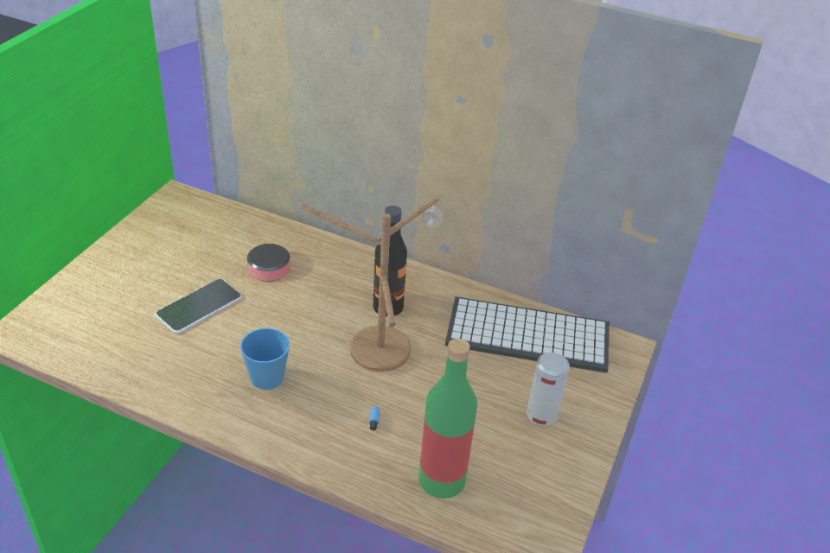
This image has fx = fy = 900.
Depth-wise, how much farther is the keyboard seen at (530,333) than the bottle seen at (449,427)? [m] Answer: Approx. 0.39 m
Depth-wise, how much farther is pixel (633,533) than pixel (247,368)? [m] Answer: Approx. 0.81 m
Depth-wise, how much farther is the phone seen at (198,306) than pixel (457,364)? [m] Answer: Approx. 0.45 m
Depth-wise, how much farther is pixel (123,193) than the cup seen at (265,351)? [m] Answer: Approx. 0.29 m
